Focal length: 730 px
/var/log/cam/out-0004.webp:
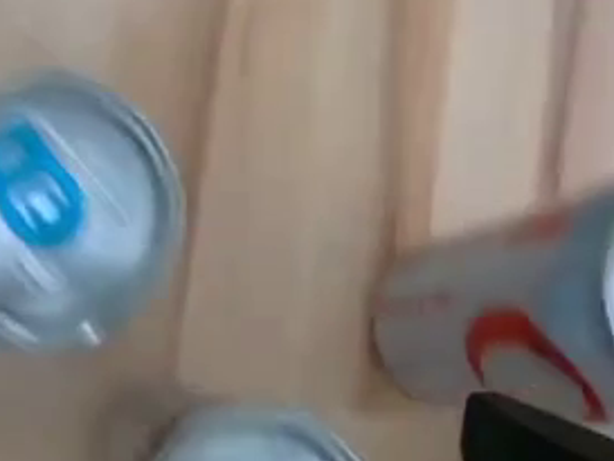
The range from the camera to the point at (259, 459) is 13.6 centimetres.
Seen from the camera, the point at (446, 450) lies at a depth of 29.0 centimetres.
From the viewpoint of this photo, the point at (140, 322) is 26.3 centimetres away.
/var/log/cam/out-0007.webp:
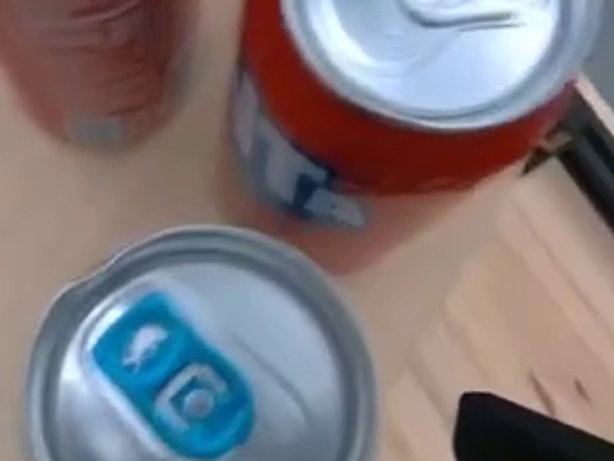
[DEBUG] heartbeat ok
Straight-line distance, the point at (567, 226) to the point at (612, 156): 4.1 centimetres.
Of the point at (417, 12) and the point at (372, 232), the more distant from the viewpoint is the point at (372, 232).
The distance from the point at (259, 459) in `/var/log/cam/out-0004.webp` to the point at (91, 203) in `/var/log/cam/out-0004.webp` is 5.8 centimetres.
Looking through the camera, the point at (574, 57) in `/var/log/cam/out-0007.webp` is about 13.7 centimetres away.
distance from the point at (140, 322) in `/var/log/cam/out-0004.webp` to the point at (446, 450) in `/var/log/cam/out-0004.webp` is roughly 12.8 centimetres
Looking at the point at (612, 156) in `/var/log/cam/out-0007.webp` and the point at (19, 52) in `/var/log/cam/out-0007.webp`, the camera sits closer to the point at (19, 52) in `/var/log/cam/out-0007.webp`.
